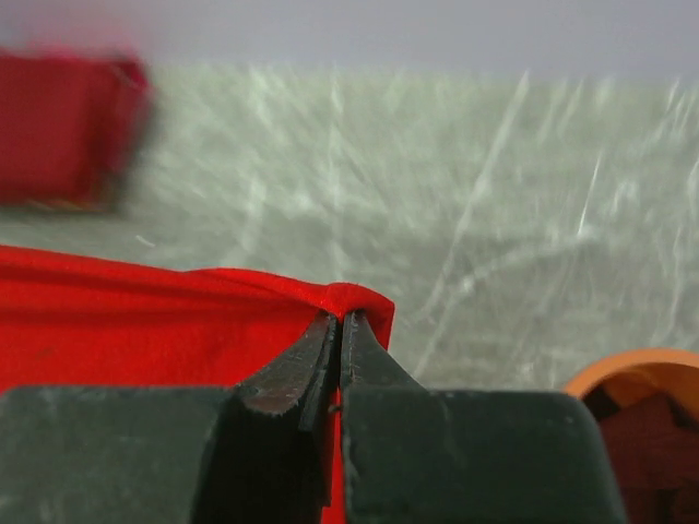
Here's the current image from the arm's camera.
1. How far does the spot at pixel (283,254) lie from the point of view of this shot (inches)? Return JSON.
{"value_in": 20.2}
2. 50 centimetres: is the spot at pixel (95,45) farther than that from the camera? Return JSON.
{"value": true}
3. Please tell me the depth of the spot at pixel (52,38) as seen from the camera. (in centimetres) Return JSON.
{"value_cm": 63.9}
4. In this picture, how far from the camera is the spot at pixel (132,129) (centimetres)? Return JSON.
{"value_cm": 59.7}
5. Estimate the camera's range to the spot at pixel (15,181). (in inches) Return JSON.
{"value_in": 20.3}
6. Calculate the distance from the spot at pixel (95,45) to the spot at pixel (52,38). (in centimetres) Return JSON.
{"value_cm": 7.1}
